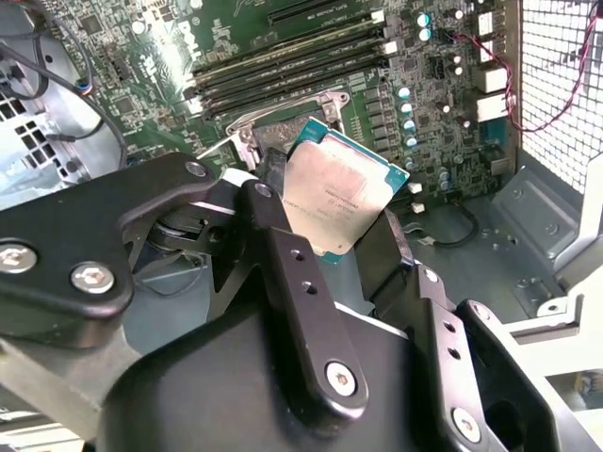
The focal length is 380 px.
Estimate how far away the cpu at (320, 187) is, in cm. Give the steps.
Real size ≈ 4.2 cm
Edge pixels: (285, 167), (375, 220)
Apparent size = sqrt((375 - 285)^2 + (220 - 167)^2) = 104 px
Depth = focal length * real size / apparent size = 380 * 4.2 / 104 = 15.3 cm
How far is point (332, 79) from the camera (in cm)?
28.3
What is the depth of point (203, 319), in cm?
30.6
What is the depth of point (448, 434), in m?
0.063
